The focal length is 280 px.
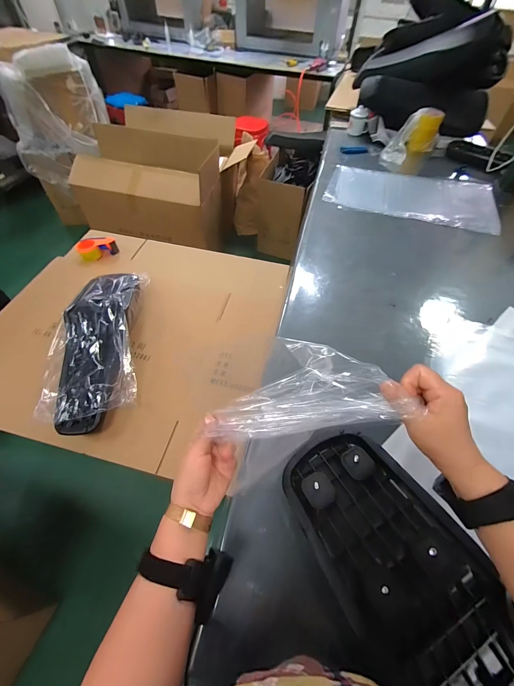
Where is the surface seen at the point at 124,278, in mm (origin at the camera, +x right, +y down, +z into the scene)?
(-472, -231, 981)

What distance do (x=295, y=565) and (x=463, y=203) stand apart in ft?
4.518

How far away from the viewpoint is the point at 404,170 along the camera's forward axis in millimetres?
1370

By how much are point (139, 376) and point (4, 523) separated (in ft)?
2.633

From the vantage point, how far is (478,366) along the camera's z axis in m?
0.655

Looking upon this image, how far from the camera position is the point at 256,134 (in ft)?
7.025

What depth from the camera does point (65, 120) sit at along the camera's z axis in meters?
1.663

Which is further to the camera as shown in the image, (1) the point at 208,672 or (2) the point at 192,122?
(2) the point at 192,122

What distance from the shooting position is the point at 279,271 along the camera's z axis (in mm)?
1171

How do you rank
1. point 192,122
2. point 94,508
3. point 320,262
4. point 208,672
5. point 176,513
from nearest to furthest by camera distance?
point 176,513, point 208,672, point 320,262, point 94,508, point 192,122

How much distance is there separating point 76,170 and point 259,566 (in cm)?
197.7

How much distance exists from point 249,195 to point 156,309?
1.348 m

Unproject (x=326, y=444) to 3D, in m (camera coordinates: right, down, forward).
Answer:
(0.126, 0.184, 0.500)

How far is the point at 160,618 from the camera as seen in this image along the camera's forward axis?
0.928ft

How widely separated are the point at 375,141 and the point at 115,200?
4.621 ft

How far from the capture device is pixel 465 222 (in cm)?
107.1

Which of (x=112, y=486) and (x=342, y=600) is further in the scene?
(x=112, y=486)

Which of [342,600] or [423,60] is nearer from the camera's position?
[342,600]

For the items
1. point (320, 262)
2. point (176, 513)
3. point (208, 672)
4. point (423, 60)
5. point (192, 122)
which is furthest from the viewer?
point (192, 122)

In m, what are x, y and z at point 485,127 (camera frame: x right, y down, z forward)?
(1.151, -1.085, 1.388)

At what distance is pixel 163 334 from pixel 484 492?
35.84 inches

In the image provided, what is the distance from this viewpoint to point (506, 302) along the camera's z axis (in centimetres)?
87.0

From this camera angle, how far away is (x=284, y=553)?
454 mm
